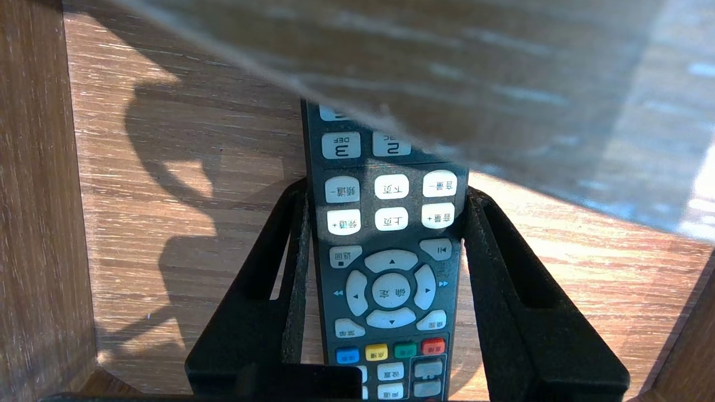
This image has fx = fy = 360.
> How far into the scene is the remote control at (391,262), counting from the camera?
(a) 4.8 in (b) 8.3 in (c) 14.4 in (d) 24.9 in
a
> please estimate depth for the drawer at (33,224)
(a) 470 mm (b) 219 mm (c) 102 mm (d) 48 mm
c
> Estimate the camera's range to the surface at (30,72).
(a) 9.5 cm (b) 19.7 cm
a
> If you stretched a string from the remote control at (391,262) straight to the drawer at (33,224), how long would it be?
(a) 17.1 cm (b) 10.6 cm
b
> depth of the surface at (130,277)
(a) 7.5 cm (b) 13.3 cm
b
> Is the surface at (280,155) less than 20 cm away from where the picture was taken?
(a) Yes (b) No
a
